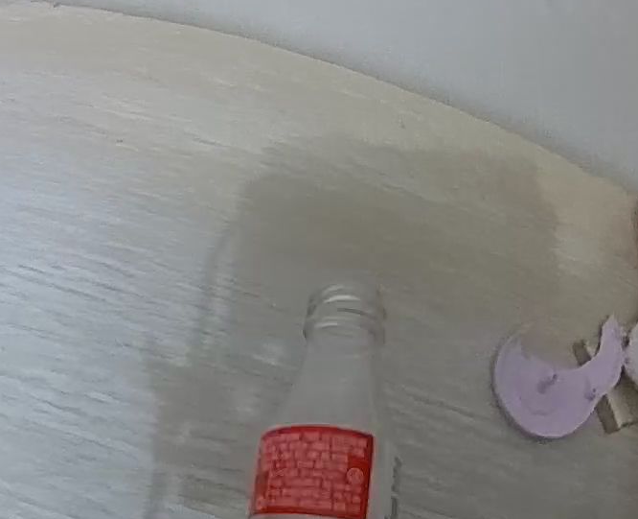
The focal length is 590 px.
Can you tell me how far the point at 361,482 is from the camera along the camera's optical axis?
3.97 inches

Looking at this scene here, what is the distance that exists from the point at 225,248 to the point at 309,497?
0.13 m

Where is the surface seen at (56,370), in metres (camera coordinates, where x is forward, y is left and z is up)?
(0.174, 0.085, -0.033)

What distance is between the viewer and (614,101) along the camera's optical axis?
0.26 meters

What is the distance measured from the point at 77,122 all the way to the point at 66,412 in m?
0.13

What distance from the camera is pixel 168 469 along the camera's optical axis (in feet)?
0.54

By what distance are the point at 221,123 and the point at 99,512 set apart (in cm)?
16.2

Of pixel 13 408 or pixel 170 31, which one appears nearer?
pixel 13 408

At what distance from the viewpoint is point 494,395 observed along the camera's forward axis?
0.662ft

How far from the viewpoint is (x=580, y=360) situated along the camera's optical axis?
0.22m

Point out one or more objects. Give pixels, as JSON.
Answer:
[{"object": "clear bottle", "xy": [313, 514]}]

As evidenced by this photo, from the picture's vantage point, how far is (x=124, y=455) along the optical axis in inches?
6.45

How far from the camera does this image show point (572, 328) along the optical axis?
22.8cm

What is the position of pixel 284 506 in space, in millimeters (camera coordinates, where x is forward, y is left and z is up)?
(98, 6, -44)

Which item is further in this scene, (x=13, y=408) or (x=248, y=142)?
(x=248, y=142)

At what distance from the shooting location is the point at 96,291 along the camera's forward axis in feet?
0.63

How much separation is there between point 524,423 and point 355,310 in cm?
10.5
